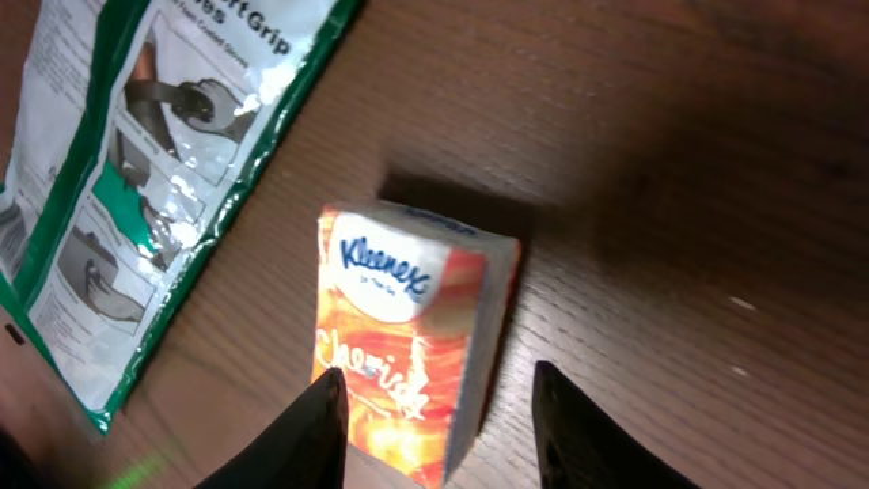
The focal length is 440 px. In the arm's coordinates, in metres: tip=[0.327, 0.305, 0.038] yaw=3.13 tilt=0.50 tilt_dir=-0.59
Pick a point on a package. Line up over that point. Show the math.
Package: at (417, 270)
Where the gripper would land: (461, 369)
Error right in the picture ≈ -0.010 m
Error up in the picture ≈ 0.025 m
Picture right, in the arm's axes = (cos(yaw), sin(yaw)) = (cos(3.13), sin(3.13)) = (-1.000, 0.012)
Picture up, in the arm's axes = (-sin(yaw), cos(yaw)) = (-0.012, -1.000)
Move = error right × picture right + error up × picture up = -0.010 × (-1.000, 0.012) + 0.025 × (-0.012, -1.000) = (0.010, -0.025) m
New position = tip + move = (0.327, 0.305) + (0.010, -0.025) = (0.337, 0.280) m
Distance to move = √(0.010² + (-0.025)²) = 0.027 m
Already lined up (within 0.02 m)? 0.027 ≥ 0.02, so no
